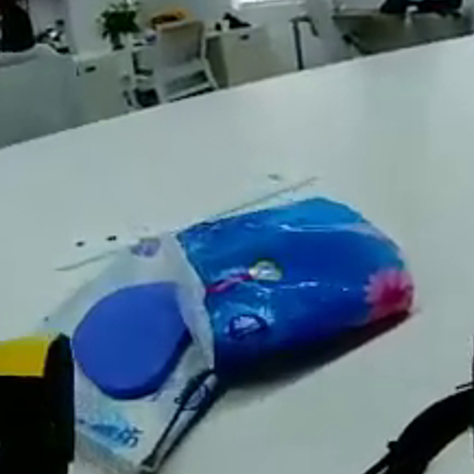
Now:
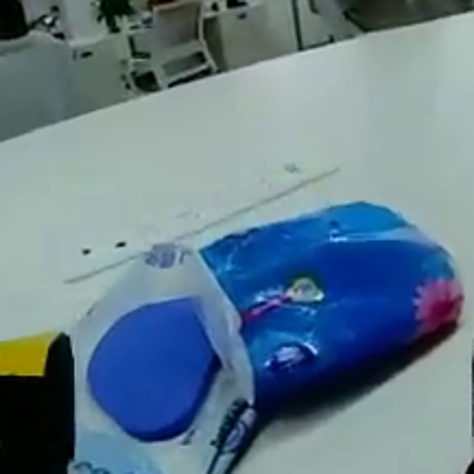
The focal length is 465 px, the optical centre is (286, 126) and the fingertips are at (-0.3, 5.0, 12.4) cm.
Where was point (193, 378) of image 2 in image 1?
[164, 349]
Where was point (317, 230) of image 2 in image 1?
[279, 221]
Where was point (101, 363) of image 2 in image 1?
[84, 335]
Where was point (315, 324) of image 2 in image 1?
[271, 300]
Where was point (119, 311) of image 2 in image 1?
[103, 292]
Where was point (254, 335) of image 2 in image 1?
[216, 306]
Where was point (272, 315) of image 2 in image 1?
[234, 291]
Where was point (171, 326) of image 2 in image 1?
[148, 305]
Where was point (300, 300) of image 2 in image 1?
[259, 279]
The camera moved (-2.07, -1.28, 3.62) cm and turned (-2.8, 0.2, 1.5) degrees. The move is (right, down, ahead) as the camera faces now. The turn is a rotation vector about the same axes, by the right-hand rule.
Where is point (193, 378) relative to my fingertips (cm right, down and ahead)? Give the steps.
Same point in image 1: (164, 349)
Lens distortion: too large to triangulate
Estimated depth ≈ 22.2 cm
Right of the camera ≈ -5.1 cm
Down from the camera ≈ 13.7 cm
From the fingertips = (right, down, depth) − fingertips = (-5.1, 13.7, 22.2) − (-0.3, 5.0, 12.4) = (-4.8, 8.7, 9.8) cm
Would the fingertips close on that exact spot? no
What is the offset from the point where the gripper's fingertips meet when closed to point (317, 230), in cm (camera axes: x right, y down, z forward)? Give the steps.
Same point in image 1: (279, 221)
Lens distortion: small
Without the rotation = (279, 221) rotated by (2.8, -0.2, -1.5) degrees = (280, 198)
Disparity in x = 280 − 317 = -37 px
Pixels from centre = 280 − 286 = -6 px
Depth = (focal length × move right − pixels from centre × move ahead) / disparity = (465 × (-2.07) − (-6) × 3.62) / (-37) = (-962.55 − (-21.72)) / (-37) = -940.83 / (-37) = 25.4 cm
Right of the camera = (x − centre x) × depth / focal length = (317 − 286) × 25.4 / 465 = 1.7 cm
Down from the camera = (y − centre y) × depth / focal length = (230 − 126) × 25.4 / 465 = 5.7 cm
From the fingertips = (right, down, depth) − fingertips = (1.7, 5.7, 25.4) − (-0.3, 5.0, 12.4) = (2.0, 0.7, 13.0) cm
Would the fingertips close on that exact spot? no
